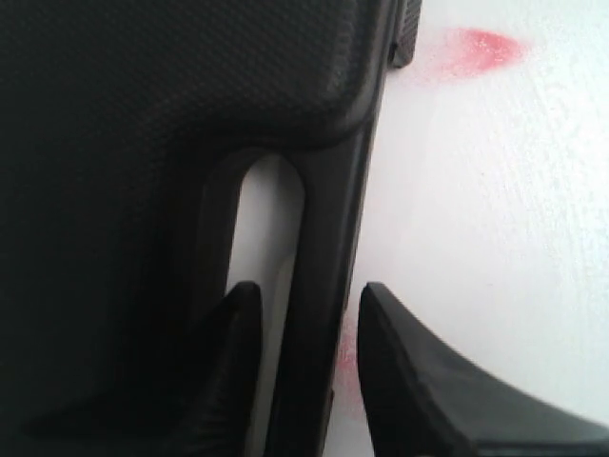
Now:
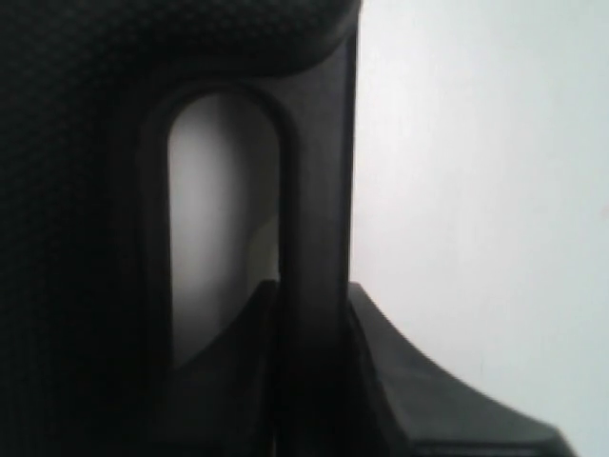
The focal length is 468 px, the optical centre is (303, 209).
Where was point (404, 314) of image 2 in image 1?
out of view
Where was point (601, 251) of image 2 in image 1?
out of view
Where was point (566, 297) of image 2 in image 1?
out of view
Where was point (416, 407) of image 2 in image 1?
on the gripper
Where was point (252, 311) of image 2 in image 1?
on the gripper
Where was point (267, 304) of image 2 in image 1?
on the gripper
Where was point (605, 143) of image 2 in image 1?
out of view
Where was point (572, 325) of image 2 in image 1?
out of view
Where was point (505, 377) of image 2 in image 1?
out of view
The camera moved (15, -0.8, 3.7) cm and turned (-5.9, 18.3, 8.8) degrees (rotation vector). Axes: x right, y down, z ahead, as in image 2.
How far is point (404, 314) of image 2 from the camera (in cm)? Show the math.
In image 1: out of view, so can't triangulate
Depth by eye ≈ 14.8 cm
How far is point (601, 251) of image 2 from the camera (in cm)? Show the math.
In image 1: out of view, so can't triangulate
Depth by eye ≈ 15.4 cm
